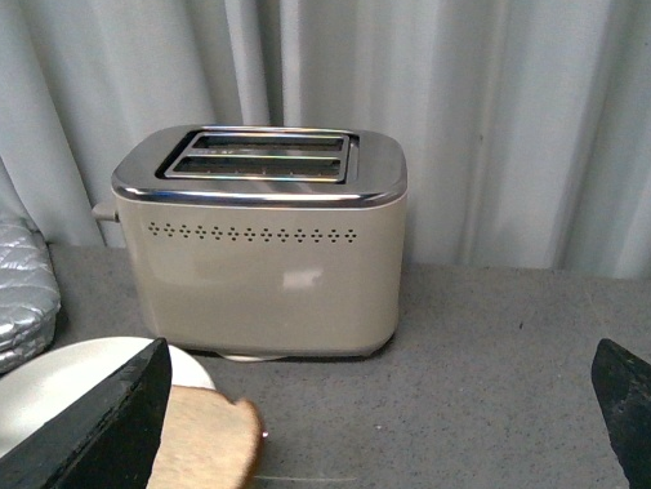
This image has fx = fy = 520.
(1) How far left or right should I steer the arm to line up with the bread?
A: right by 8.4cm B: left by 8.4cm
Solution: B
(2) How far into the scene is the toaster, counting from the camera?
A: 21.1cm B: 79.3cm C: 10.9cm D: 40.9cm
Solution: D
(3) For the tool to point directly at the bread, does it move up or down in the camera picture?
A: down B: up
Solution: A
